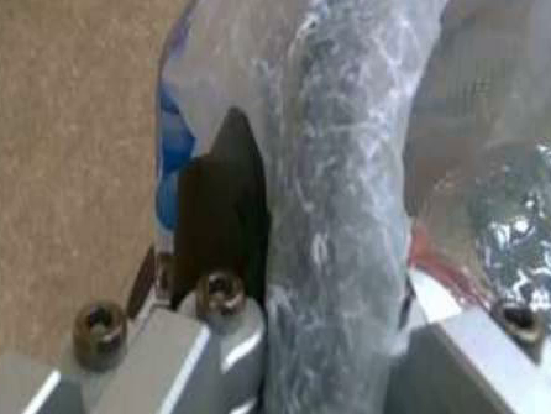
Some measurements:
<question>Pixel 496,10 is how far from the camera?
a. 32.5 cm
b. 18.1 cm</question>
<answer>b</answer>
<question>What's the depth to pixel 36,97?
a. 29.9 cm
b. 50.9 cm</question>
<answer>b</answer>
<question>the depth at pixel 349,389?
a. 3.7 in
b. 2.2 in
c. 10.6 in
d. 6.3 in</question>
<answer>a</answer>
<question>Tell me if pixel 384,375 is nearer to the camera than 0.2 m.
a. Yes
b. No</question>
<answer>a</answer>
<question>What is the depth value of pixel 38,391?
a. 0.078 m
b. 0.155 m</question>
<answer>a</answer>
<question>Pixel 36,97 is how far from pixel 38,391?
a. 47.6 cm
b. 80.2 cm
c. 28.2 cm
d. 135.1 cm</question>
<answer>a</answer>
